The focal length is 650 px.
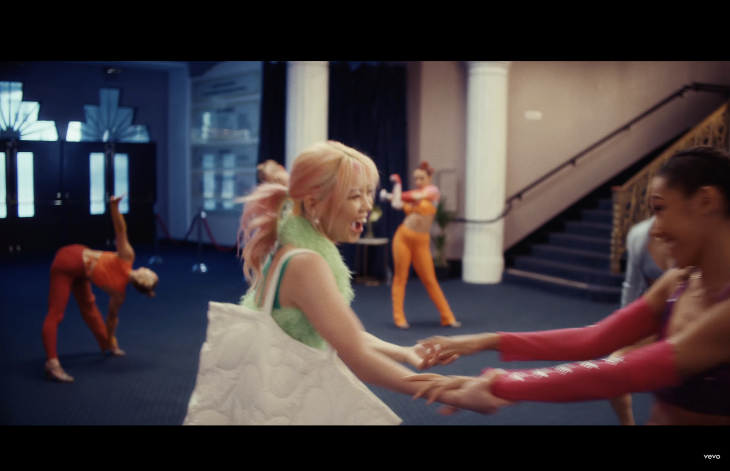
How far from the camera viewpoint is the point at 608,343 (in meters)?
1.60

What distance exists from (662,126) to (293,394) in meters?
10.8

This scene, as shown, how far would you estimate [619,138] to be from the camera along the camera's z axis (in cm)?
1033

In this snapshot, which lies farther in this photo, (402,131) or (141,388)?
(402,131)

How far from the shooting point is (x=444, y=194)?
9.52m

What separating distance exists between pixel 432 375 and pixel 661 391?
0.49 metres

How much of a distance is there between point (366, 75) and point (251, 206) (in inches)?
308

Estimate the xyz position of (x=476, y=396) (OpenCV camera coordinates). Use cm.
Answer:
(24, 35, 142)

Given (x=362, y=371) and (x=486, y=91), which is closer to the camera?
(x=362, y=371)

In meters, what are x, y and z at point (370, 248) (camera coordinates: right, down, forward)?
(0.07, 0.18, 9.17)

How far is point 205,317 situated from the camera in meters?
6.56

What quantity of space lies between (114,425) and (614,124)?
8.95 meters

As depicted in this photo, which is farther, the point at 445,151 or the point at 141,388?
the point at 445,151

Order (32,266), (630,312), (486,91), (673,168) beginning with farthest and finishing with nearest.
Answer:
1. (486,91)
2. (32,266)
3. (630,312)
4. (673,168)

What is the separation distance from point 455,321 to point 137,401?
3.23 metres

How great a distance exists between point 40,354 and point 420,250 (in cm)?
345

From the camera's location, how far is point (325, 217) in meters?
1.57

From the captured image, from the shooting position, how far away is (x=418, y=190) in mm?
6367

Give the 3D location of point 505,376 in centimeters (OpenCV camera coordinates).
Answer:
(31, 31, 142)

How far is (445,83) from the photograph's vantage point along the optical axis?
945 cm

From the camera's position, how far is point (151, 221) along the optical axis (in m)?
9.77

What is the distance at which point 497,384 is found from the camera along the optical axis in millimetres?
1405

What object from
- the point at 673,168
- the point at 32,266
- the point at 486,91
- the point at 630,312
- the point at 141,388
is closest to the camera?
the point at 673,168
